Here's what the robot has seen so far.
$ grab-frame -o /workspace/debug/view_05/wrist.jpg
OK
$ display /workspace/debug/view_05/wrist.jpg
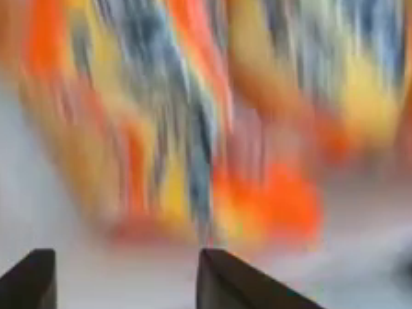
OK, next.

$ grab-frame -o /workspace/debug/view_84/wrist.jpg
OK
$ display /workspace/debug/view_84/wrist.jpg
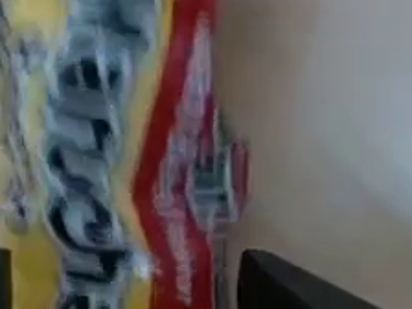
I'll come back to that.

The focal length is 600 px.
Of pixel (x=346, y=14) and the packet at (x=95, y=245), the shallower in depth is the packet at (x=95, y=245).
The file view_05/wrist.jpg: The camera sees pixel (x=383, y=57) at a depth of 192 mm.
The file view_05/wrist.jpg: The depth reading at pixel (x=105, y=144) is 198 mm.
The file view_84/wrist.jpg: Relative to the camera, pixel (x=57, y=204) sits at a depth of 113 mm.
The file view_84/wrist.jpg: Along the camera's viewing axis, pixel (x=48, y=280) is 113 mm out.
